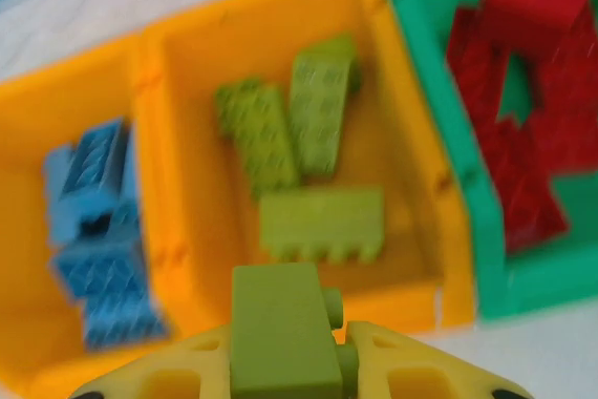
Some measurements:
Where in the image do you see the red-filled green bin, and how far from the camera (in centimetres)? (482, 264), 16.2 centimetres
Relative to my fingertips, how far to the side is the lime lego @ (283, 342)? 0.2 centimetres left.
